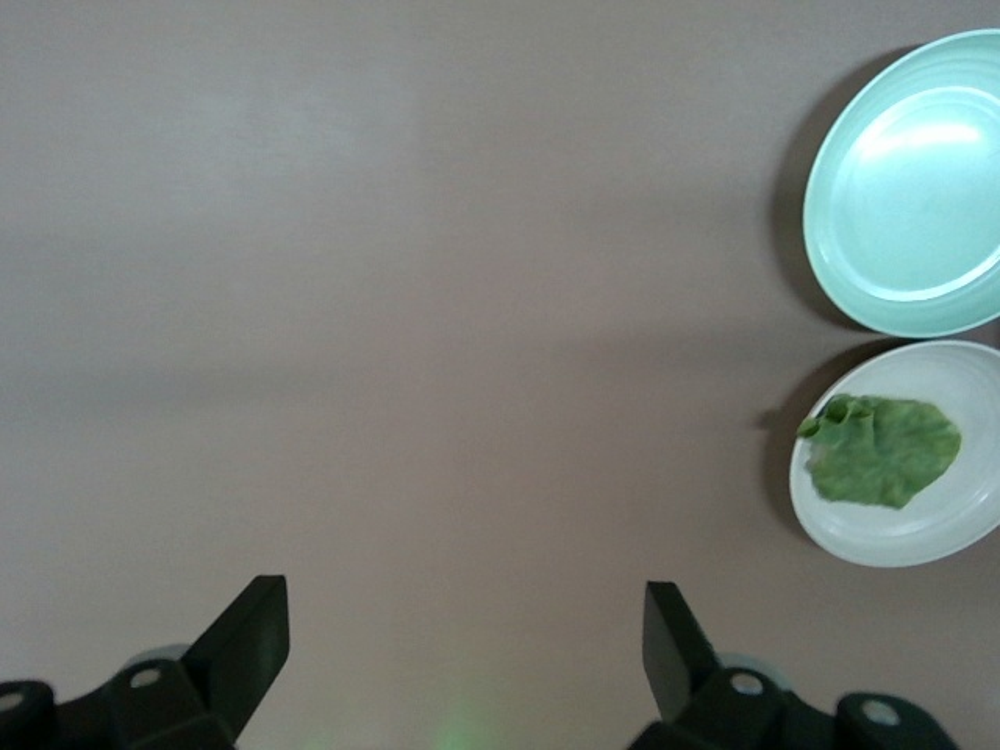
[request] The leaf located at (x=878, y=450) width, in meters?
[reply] 0.117 meters
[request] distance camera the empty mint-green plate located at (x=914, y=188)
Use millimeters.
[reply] 424 millimeters
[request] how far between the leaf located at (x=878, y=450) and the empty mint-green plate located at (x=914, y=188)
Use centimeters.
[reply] 19.9 centimeters
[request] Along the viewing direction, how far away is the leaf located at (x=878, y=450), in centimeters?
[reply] 47.7 centimeters
